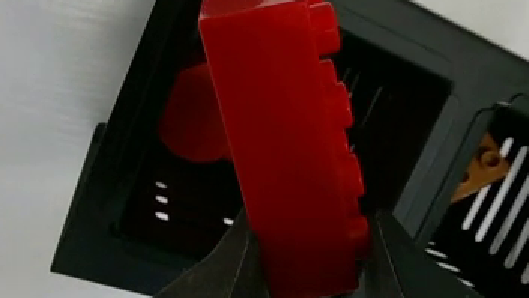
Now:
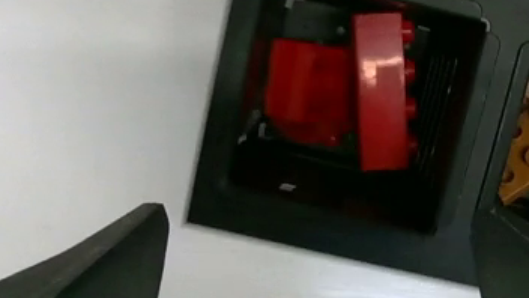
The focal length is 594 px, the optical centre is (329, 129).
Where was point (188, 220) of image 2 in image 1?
[55, 267]
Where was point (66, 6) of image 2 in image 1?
out of view
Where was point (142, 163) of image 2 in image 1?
out of view
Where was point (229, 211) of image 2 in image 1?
[115, 261]
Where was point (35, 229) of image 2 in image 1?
out of view
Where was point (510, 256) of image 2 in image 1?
on the gripper
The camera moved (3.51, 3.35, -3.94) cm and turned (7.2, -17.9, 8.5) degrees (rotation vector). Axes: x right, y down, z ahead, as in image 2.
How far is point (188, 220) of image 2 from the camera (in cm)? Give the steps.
Match in image 1: (55, 267)
Lens distortion: small
Corrected for the turn = (55, 267) rotated by (-7.2, 17.9, -8.5) degrees = (278, 358)
Parallax in y = 358 - 220 = 138 px
Pixels from centre = 358 - 129 = 229 px
Depth = (focal length × move down - pixels from centre × move ahead) / parallax = (594 × 3.35 - 229 × (-3.94)) / 138 = (1989.9 - (-902.26)) / 138 = 2892.16 / 138 = 21.0 cm
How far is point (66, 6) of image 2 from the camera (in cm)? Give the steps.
Match in image 1: out of view, so can't triangulate
Depth ≈ 32.0 cm
